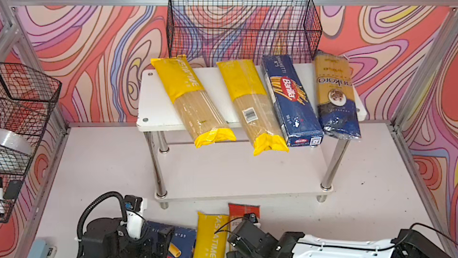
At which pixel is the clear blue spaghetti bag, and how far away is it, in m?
(336, 102), 0.755 m
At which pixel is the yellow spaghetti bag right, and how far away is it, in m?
(256, 113), 0.724 m
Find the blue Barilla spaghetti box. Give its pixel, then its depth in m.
(302, 129), 0.693 m
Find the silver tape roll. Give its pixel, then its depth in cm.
(1, 150), 70.6 cm
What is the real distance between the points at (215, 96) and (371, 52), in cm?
57.4
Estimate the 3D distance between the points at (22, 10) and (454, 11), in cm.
116.5
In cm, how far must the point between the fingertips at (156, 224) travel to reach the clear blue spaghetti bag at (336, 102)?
49.7
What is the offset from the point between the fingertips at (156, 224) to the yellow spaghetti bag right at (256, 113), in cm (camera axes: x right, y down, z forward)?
22.7, -25.0, -12.1
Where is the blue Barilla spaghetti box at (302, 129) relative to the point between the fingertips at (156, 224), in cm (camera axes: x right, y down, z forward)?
31.5, -21.4, -15.2
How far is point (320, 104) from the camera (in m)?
0.765
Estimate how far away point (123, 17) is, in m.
0.982
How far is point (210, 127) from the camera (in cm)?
70.1
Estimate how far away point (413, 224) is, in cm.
49.9
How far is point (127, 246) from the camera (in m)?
0.703
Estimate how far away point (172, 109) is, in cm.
77.9
